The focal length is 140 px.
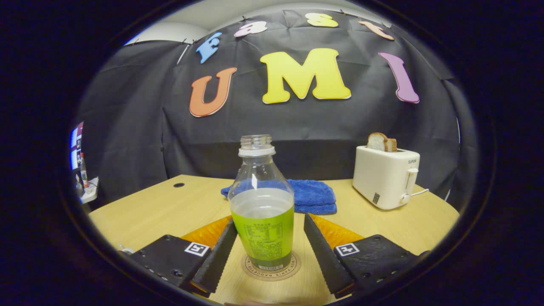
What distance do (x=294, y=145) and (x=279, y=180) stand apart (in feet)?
1.316

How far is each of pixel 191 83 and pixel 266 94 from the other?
605mm

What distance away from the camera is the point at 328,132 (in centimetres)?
45.6

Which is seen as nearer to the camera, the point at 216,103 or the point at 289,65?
the point at 289,65

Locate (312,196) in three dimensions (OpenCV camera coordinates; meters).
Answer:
(0.101, 0.120, 0.337)

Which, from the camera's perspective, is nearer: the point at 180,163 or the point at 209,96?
the point at 209,96

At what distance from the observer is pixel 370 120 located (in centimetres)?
39.0

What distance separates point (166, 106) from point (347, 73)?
116.0 centimetres

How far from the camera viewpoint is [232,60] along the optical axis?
0.558 m

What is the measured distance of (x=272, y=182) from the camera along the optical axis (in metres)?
0.112

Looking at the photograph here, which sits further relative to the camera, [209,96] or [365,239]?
[209,96]

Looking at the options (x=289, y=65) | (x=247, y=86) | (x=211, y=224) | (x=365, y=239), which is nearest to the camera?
(x=365, y=239)

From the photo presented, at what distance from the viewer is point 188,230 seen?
217 mm

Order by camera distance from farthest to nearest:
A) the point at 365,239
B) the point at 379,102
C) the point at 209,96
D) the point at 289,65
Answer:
1. the point at 209,96
2. the point at 289,65
3. the point at 379,102
4. the point at 365,239

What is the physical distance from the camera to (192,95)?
0.663m

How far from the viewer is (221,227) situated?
0.110 m

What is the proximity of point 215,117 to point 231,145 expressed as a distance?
0.191 m

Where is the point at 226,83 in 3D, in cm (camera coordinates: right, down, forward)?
(-24.2, -42.3, 57.6)

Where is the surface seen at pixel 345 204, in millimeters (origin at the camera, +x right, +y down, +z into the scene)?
(198, 152, 316)

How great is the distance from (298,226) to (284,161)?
31.9cm

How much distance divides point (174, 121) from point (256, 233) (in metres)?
0.963

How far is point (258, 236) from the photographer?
10.3cm

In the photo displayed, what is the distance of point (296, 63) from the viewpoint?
0.452 meters
